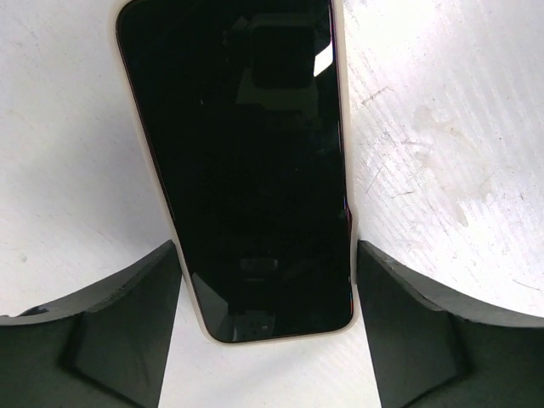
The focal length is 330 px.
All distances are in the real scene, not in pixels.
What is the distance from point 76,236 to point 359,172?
123mm

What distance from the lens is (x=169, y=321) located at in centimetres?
12.4

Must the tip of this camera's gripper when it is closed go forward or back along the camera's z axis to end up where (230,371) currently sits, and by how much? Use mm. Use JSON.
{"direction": "forward", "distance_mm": 31}

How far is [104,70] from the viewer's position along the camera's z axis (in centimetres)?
11.5

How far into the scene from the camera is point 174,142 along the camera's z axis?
0.11 metres

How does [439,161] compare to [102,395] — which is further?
[439,161]

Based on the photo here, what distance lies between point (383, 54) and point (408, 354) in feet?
0.31

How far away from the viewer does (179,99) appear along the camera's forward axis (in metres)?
0.11

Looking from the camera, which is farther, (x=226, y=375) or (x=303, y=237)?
(x=226, y=375)

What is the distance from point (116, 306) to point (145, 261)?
3.3 cm

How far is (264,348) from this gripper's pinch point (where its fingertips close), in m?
0.06

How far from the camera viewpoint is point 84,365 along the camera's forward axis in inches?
2.70

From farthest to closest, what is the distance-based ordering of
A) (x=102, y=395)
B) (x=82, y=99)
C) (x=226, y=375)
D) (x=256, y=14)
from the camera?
(x=226, y=375) > (x=82, y=99) > (x=256, y=14) > (x=102, y=395)

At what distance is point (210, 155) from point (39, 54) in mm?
67

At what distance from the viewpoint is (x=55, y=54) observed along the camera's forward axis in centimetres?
11.2

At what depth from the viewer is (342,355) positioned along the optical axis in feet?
0.57

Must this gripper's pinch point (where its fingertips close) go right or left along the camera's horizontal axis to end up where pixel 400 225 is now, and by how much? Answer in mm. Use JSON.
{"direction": "right", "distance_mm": 55}

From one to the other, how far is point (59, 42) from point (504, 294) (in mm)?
210

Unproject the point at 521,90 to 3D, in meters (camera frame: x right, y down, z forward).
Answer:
(0.087, -0.042, 0.116)

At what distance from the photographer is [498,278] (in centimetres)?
15.1

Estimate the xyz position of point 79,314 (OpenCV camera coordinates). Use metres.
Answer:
(-0.041, 0.022, 0.069)

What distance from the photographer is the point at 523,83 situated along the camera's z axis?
0.377ft

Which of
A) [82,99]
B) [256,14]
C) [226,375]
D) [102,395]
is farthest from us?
[226,375]

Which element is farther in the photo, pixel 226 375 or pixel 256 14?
pixel 226 375

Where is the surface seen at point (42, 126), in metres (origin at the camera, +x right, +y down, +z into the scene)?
(-0.086, -0.031, 0.123)

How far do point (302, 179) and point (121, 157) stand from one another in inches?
2.76

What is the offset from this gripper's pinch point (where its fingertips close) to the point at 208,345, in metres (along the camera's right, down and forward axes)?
(-0.032, 0.053, 0.023)
